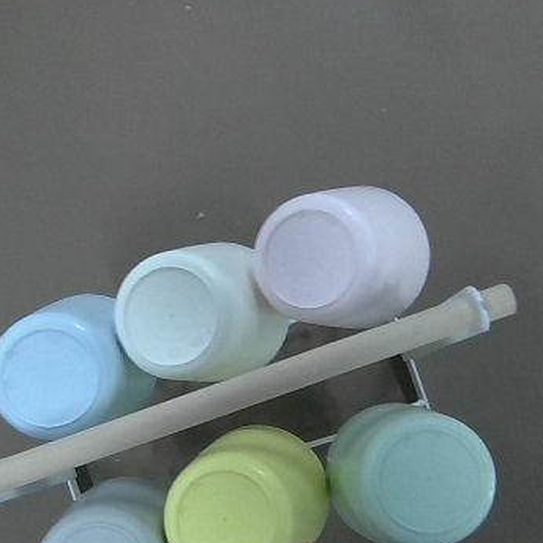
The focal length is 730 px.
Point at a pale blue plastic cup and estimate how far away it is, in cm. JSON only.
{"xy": [409, 471], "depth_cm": 31.0}
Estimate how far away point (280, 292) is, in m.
0.332
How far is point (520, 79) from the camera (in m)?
0.486
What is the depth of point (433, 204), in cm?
48.1
